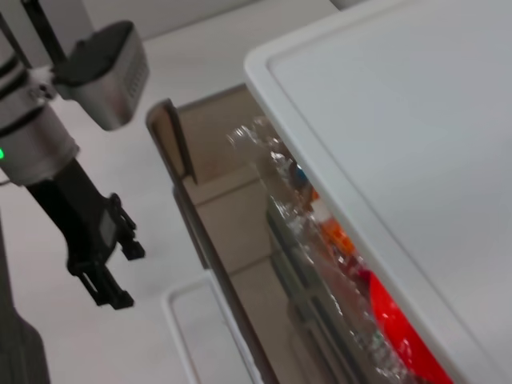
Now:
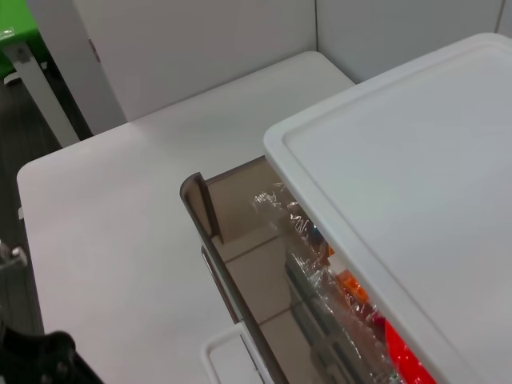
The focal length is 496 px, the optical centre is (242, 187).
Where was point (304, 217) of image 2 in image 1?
[287, 155]
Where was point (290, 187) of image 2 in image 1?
[274, 121]
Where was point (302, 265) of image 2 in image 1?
[283, 210]
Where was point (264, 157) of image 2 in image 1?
[244, 84]
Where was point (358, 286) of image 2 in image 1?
[344, 236]
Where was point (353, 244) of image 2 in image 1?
[341, 187]
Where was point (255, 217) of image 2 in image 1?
[233, 155]
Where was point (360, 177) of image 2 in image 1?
[354, 111]
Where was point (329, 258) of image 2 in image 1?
[312, 204]
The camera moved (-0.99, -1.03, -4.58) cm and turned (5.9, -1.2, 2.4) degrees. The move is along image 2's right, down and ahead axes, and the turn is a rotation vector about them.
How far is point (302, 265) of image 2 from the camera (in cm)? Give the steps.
Match in image 1: (283, 210)
Lens distortion: small
With the camera's turn undone = (283, 210) rotated by (-5.9, 1.2, -2.4) degrees = (296, 260)
Disparity in x = 296 − 302 = -6 px, too small to triangulate
Estimated depth ≈ 37.0 cm
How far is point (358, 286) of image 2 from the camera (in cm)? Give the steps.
Match in image 1: (344, 236)
Lens distortion: small
With the camera's turn undone = (344, 236) rotated by (-5.9, 1.2, -2.4) degrees = (360, 284)
Disparity in x = 360 − 358 = 2 px, too small to triangulate
Estimated depth ≈ 33.6 cm
